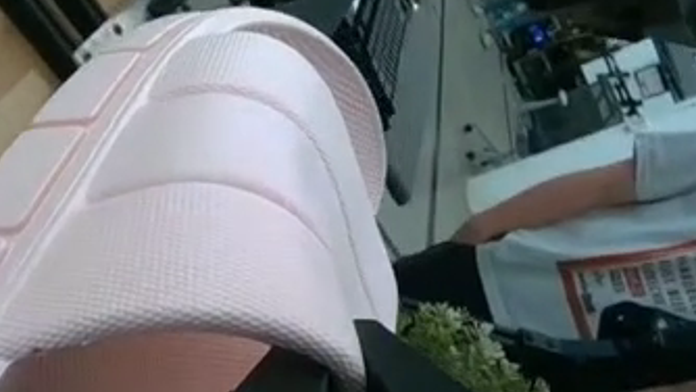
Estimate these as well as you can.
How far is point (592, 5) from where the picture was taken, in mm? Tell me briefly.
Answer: Looking through the camera, point (592, 5) is about 242 millimetres away.
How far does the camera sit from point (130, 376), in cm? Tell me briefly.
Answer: Along the camera's viewing axis, point (130, 376) is 13 centimetres out.
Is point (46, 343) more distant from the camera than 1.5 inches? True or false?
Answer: true
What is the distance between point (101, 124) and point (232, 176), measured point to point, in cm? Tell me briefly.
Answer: The distance from point (101, 124) to point (232, 176) is 3 centimetres.
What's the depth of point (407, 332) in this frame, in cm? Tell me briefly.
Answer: Point (407, 332) appears at a camera distance of 48 centimetres.
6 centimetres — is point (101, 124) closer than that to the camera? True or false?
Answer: false
